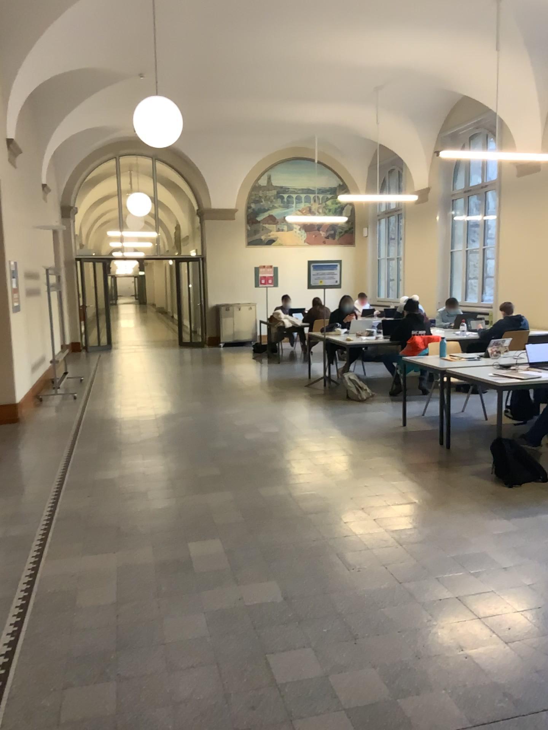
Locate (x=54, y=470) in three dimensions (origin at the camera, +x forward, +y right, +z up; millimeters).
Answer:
(4871, -1748, -909)

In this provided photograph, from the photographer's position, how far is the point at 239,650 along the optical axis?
254cm

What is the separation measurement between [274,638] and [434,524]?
61.1 inches

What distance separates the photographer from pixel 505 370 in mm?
4828

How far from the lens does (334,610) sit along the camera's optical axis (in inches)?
111

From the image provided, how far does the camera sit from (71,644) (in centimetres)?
261

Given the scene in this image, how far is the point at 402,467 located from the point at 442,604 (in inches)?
81.0

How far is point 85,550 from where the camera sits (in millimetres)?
3506

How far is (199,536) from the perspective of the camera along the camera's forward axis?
3684 millimetres

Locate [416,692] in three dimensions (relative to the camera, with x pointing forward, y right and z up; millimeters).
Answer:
(2266, 535, -1251)

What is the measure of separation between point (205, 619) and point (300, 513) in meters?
1.33

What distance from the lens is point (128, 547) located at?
3535 mm

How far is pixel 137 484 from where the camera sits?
15.0ft

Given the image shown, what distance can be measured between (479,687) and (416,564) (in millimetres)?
976

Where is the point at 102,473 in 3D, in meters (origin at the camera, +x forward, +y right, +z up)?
(4.82, -1.34, -0.92)

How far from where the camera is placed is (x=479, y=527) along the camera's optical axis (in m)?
3.73
